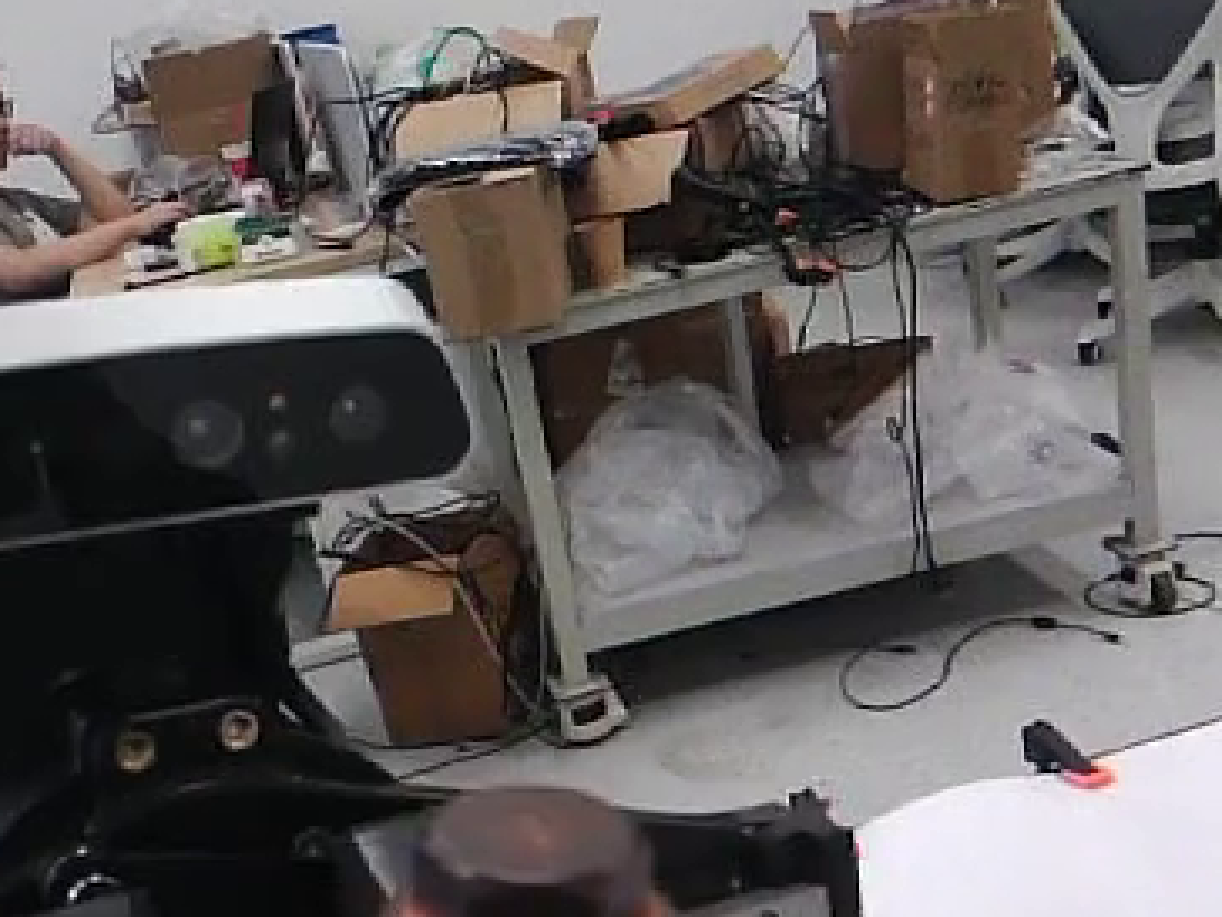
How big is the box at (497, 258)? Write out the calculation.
True span ≈ 20.2 cm
Opposite edges: (480, 175), (513, 330)
Span in pixels = sqrt((513 - 480)^2 + (330 - 175)^2) = 158 px
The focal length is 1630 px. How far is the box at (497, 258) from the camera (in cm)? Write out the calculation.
Depth = focal length * true span / span in pixels = 1630 * 20.2 / 158 = 208.4 cm
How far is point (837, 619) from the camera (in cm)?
278.4
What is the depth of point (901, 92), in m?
2.442
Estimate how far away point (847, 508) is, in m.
2.678
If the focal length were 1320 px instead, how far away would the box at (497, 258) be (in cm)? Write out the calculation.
Depth = focal length * true span / span in pixels = 1320 * 20.2 / 158 = 168.8 cm
